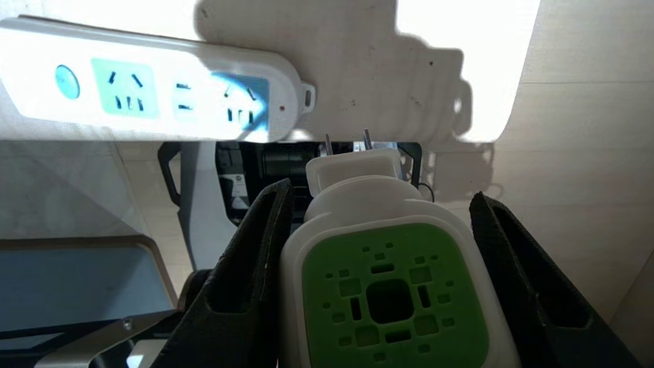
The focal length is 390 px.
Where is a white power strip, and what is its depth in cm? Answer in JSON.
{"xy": [86, 75], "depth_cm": 22.7}
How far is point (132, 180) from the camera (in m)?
1.147
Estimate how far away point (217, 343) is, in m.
0.074
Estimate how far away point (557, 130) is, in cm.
108.4
